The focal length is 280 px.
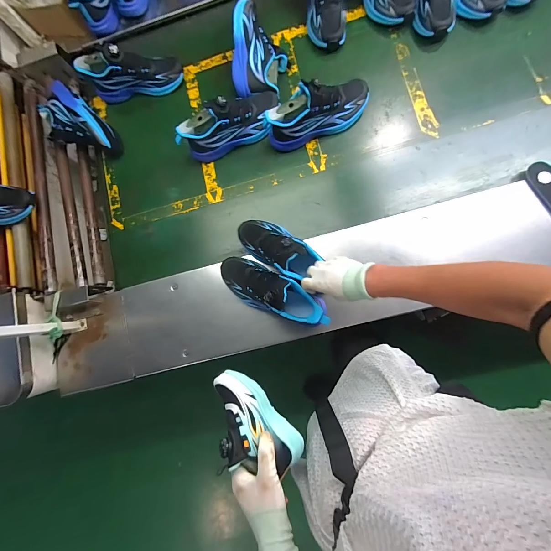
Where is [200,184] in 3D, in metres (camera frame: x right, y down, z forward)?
(-0.216, -0.264, 0.810)

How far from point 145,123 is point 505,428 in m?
1.040

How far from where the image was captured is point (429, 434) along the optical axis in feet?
1.094

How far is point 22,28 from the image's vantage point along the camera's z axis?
87.6cm

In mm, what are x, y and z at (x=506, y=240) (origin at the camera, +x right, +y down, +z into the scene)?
(568, -86, 708)

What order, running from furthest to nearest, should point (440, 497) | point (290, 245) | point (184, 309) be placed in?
point (184, 309), point (290, 245), point (440, 497)

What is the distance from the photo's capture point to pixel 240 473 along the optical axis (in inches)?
17.22

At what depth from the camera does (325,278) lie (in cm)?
53.8

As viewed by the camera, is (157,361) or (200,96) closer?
(157,361)

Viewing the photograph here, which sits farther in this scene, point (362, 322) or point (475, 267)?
point (362, 322)

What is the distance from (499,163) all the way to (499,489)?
2.566ft

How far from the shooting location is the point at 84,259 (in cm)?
83.1

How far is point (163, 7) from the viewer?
93.7 centimetres

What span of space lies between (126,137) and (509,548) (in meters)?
1.076

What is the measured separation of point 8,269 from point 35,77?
655 mm

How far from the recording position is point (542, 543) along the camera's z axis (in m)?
0.164

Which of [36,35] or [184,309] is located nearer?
[184,309]

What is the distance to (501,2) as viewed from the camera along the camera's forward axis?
0.714m

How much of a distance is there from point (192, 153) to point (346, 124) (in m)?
0.431

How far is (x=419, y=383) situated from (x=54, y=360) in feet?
2.860

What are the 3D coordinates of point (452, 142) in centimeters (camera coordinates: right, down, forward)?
(45.4, -34.1, 73.3)

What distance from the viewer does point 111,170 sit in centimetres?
85.9

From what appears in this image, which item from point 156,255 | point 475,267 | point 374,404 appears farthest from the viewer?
point 156,255
